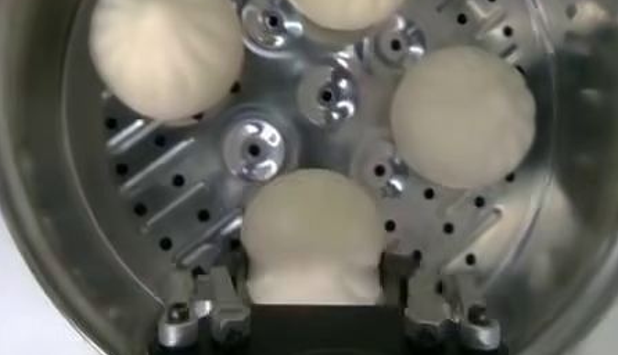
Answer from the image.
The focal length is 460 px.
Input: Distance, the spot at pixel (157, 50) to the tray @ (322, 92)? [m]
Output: Straight line: 0.094 m.
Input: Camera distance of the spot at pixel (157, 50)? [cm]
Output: Approximately 19.8 cm.
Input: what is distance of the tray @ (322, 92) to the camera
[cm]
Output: Looks like 25.6 cm.
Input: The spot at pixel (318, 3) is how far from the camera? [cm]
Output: Roughly 23.0 cm.
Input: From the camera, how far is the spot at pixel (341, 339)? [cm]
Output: Its depth is about 14.9 cm.
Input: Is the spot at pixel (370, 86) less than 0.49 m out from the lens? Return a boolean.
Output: True
